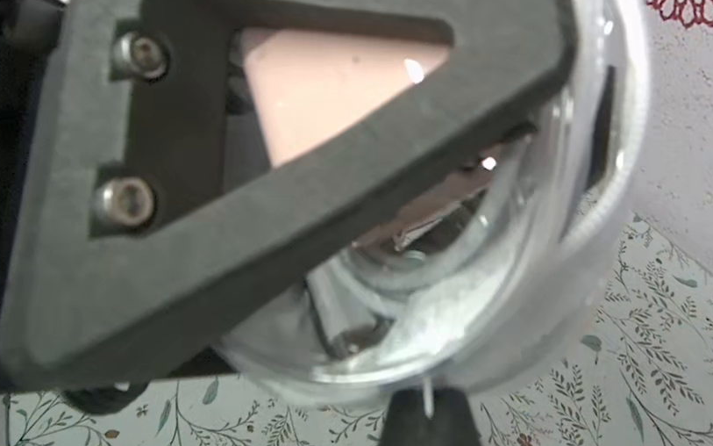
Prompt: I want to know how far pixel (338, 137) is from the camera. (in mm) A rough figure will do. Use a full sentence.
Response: The camera depth at pixel (338, 137) is 77 mm.

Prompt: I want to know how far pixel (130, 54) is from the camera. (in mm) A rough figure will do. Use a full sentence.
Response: The camera depth at pixel (130, 54) is 82 mm.

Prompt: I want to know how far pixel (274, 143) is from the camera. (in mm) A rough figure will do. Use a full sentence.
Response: The camera depth at pixel (274, 143) is 89 mm.

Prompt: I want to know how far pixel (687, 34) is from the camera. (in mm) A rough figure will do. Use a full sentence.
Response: The camera depth at pixel (687, 34) is 652 mm.

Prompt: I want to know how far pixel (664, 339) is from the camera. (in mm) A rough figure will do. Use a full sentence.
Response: The camera depth at pixel (664, 339) is 632 mm.

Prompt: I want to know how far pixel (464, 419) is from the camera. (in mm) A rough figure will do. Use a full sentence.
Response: The camera depth at pixel (464, 419) is 92 mm.

